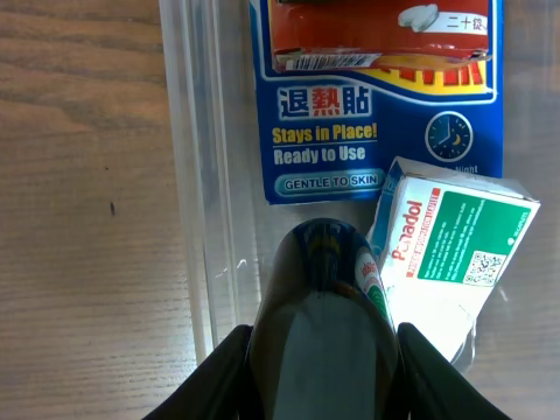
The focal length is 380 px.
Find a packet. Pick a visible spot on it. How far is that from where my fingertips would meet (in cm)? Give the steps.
Where the fingertips would meet: at (310, 344), depth ≈ 9.5 cm
Packet: at (454, 216), depth ≈ 13.0 cm
Forward = object depth - fingertip depth = 13.0 - 9.5 = 3.5 cm
Right of the fingertips ≈ 4.9 cm
Down from the fingertips ≈ -3.2 cm
Total distance = √(forward² + right² + down²) = √(3.5² + 4.9² + (-3.2)²) = 6.8 cm
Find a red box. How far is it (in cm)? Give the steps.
Position in the image: (344, 34)
Edge pixels: (272, 35), (488, 35)
Apparent size = 488 - 272 = 216 px
Actual size ≈ 6.8 cm
Depth = focal length × actual size / apparent size = 380 × 6.8 / 216 = 12.0 cm
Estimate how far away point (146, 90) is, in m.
0.171
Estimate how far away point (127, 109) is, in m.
0.171
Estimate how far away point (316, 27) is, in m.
0.114
